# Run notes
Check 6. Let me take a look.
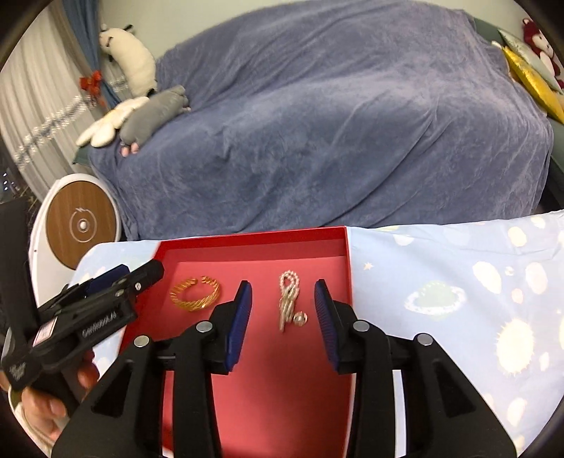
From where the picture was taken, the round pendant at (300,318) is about 7.7 in away.
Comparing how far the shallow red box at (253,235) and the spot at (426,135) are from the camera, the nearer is the shallow red box at (253,235).
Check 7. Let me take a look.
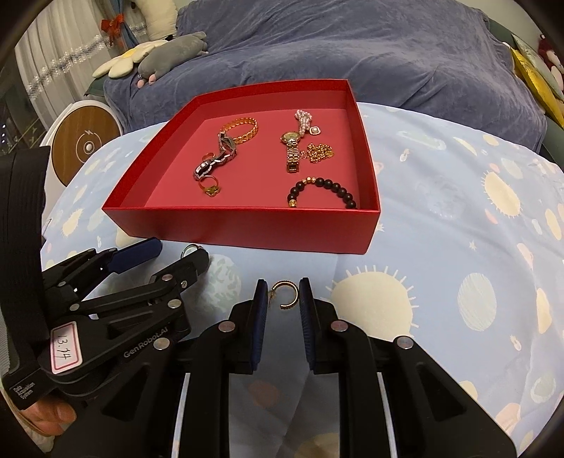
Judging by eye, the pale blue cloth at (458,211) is 6.0 in from the camera.
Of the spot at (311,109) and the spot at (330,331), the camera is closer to the spot at (330,331).
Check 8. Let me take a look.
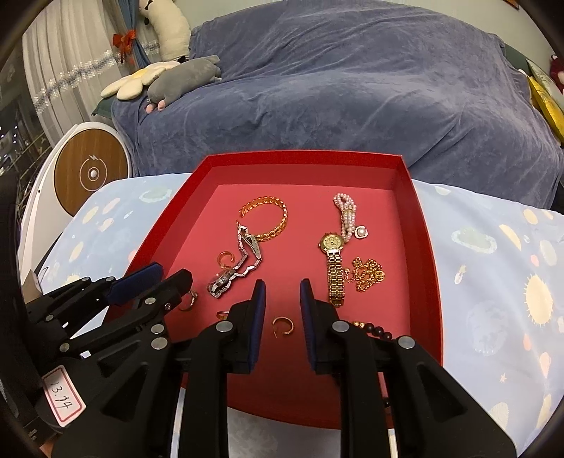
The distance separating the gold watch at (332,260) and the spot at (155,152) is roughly 40.9 in.
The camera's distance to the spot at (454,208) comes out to 7.7 in.
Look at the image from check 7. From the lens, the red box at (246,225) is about 5.7 in away.
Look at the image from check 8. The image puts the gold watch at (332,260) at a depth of 7.2 in.
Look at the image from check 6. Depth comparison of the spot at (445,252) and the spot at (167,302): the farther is the spot at (167,302).
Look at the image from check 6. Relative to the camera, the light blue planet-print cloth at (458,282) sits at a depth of 6.5 in.
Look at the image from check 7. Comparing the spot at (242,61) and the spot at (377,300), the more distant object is the spot at (242,61).
